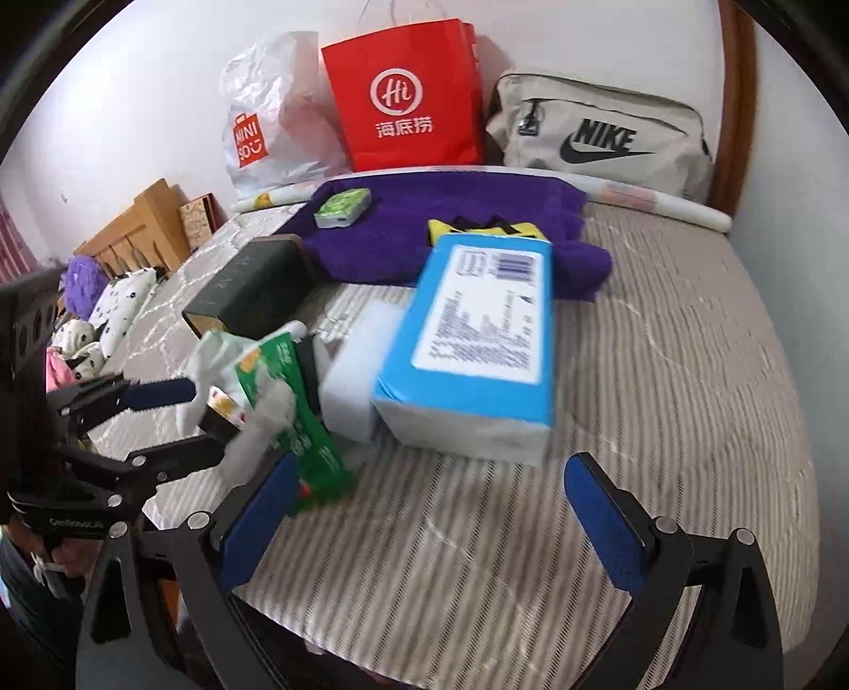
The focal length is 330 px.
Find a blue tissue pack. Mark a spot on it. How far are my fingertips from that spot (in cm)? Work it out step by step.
Where the fingertips would meet: pixel (434, 450), depth ≈ 12.9 cm
Blue tissue pack: pixel (477, 334), depth ≈ 17.2 cm
Forward = object depth - fingertip depth = 17.2 - 12.9 = 4.3 cm
Right of the fingertips ≈ 2.4 cm
Down from the fingertips ≈ -5.0 cm
Total distance = √(forward² + right² + down²) = √(4.3² + 2.4² + (-5.0)²) = 7.0 cm
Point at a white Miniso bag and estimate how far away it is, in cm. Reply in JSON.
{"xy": [266, 117], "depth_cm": 38.2}
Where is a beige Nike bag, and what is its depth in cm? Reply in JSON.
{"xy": [600, 137], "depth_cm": 33.0}
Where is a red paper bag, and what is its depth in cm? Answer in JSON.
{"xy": [405, 95], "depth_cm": 38.1}
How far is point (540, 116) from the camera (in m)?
0.353
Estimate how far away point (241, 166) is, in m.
0.461
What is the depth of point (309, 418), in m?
0.197
